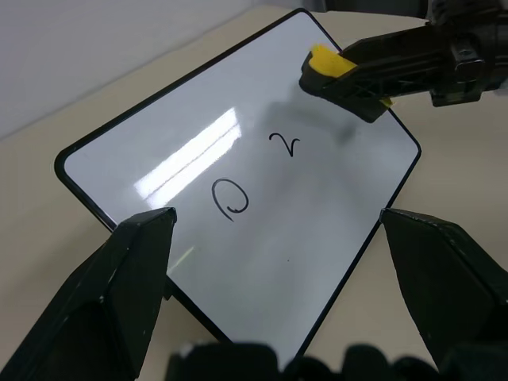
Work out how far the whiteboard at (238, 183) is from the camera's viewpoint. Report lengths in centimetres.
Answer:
22.8
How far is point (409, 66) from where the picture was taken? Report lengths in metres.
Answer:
0.183
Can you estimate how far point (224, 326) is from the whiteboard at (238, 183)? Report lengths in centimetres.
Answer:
9.8
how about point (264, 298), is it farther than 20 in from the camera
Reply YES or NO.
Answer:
NO
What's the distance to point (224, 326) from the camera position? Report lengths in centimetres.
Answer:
19.6
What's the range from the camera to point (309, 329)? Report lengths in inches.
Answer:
8.6
